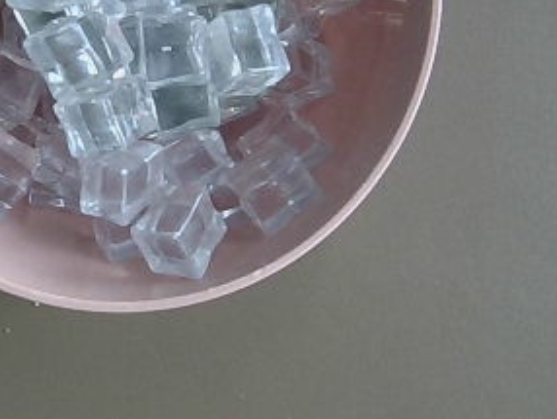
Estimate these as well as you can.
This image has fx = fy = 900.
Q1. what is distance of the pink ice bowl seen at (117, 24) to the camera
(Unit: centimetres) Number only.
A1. 27.3

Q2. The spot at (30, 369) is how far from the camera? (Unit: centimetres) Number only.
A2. 37.0

